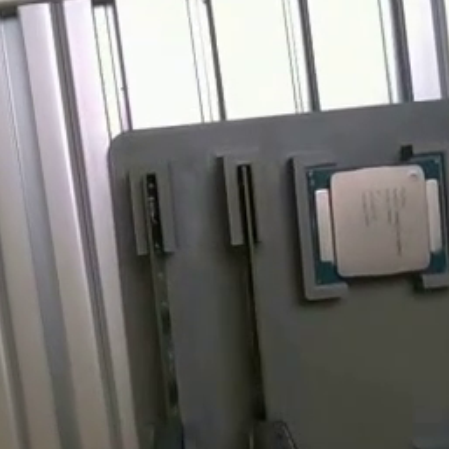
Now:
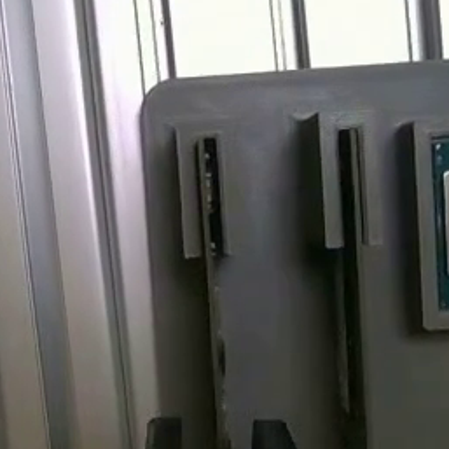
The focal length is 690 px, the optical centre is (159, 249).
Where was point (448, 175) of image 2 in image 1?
[318, 193]
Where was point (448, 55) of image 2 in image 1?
[322, 106]
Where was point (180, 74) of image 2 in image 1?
[135, 125]
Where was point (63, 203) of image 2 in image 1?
[56, 219]
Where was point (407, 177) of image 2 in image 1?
[293, 194]
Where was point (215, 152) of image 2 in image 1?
[155, 183]
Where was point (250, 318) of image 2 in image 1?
[188, 296]
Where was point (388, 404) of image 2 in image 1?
[288, 353]
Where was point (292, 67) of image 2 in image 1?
[213, 118]
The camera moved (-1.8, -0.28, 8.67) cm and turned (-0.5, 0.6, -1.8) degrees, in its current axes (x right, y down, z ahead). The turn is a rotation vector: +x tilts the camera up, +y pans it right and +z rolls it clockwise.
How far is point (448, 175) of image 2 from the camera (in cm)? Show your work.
In image 1: (318, 193)
Lens distortion: small
Without the rotation = (318, 193) rotated by (0.5, -0.6, 1.8) degrees = (312, 192)
Parallax in x = 312 − 448 = -136 px
Pixels from centre = 312 − 159 = 153 px
Depth = (focal length × move right − pixels from centre × move ahead) / parallax = (690 × (-1.8) − 153 × 8.67) / (-136) = (-1242 − 1326.51) / (-136) = -2568.51 / (-136) = 18.9 cm
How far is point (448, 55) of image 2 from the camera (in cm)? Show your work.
In image 1: (322, 106)
Lens distortion: small
Without the rotation = (322, 106) rotated by (0.5, -0.6, 1.8) degrees = (319, 105)
Parallax in x = 319 − 448 = -129 px
Pixels from centre = 319 − 159 = 160 px
Depth = (focal length × move right − pixels from centre × move ahead) / parallax = (690 × (-1.8) − 160 × 8.67) / (-129) = (-1242 − 1387.2) / (-129) = -2629.2 / (-129) = 20.4 cm
